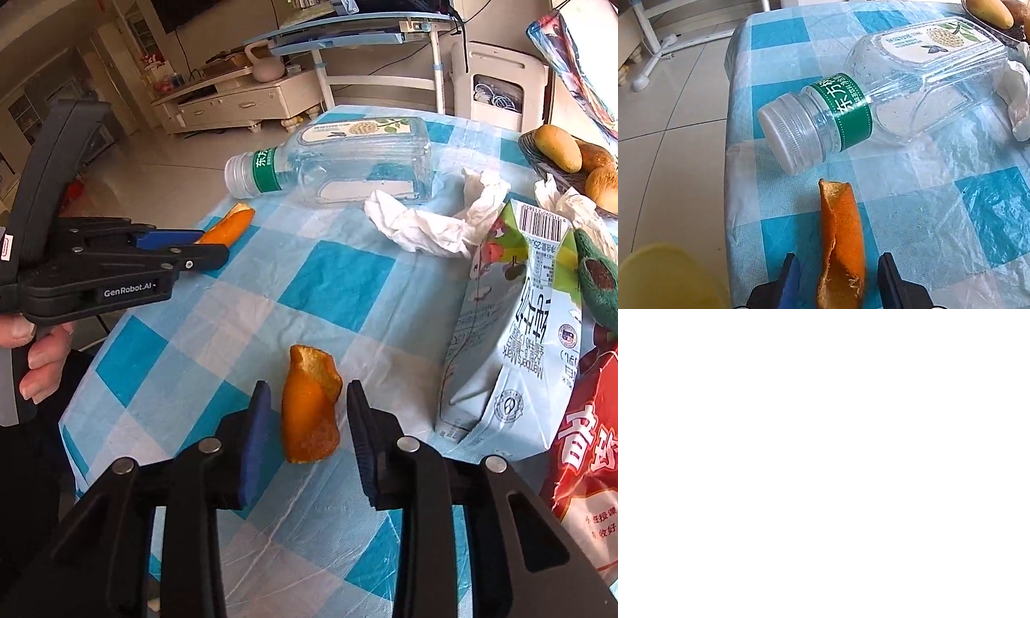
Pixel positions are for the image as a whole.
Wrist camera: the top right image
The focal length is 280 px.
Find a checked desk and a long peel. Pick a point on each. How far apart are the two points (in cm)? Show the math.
Checked desk: at (996, 210), depth: about 14.3 cm
Long peel: at (842, 255), depth: about 11.1 cm
Offset in the image plane: about 9.2 cm
Depth offset = 14.3 - 11.1 = 3.2 cm
Distance = sqrt(offset in the image plane^2 + depth offset^2) = sqrt(9.2^2 + 3.2^2) = 9.7 cm
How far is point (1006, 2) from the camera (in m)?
0.251
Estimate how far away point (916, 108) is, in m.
0.136
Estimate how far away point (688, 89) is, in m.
0.882
